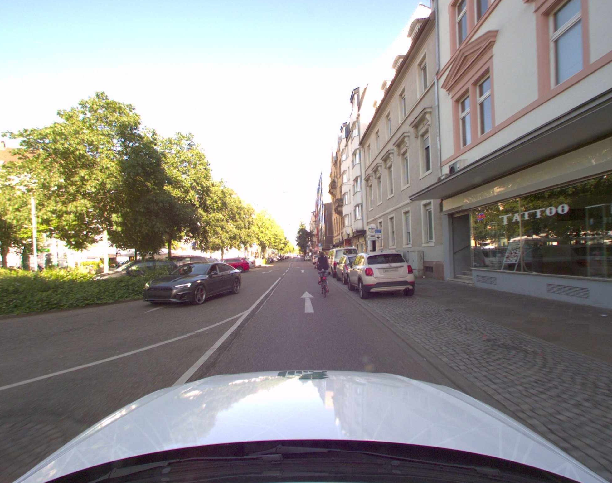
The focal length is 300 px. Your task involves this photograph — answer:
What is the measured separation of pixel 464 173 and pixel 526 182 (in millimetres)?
1555

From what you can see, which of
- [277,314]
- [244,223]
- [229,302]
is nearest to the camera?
[277,314]

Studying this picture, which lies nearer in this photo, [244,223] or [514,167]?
[514,167]

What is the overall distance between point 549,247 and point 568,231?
1.03 meters

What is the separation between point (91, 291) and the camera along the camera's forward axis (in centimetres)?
986

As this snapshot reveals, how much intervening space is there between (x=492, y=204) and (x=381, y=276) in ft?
18.5

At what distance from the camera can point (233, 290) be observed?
40.8 feet

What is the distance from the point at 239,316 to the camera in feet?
25.1

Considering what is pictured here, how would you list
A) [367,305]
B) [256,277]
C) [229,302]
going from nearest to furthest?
1. [367,305]
2. [229,302]
3. [256,277]

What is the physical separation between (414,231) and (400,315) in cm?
1100

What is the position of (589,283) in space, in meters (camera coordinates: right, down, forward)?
(6.30, 0.93, 6.87)

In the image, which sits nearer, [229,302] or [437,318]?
[437,318]

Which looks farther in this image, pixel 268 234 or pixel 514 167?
pixel 268 234

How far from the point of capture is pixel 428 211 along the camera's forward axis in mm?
15905

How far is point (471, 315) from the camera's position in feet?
22.1

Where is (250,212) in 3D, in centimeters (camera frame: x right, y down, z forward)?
(-735, -374, 3963)

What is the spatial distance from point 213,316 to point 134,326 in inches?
68.8

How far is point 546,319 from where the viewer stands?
5.90 m

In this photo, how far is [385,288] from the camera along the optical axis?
9726 millimetres

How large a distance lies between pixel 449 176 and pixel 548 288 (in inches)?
166

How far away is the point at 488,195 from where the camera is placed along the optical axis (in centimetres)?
1016

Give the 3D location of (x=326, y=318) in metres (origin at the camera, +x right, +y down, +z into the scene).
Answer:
(0.48, 1.83, 7.19)

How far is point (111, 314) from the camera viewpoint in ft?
26.4
